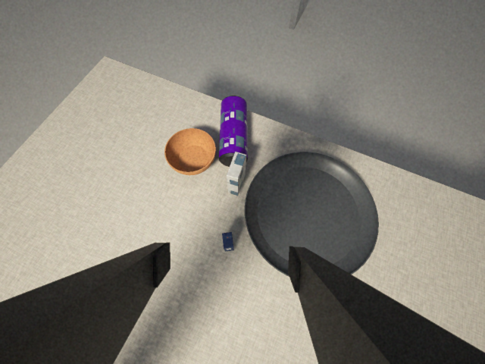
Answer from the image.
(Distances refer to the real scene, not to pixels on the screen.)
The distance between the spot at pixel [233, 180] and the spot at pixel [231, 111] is 15.0 cm.
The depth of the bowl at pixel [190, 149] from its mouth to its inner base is 3.4 cm.
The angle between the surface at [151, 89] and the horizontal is 0°.
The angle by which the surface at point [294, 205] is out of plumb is 90°.
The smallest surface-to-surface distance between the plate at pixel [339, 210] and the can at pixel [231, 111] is 2.9 cm.
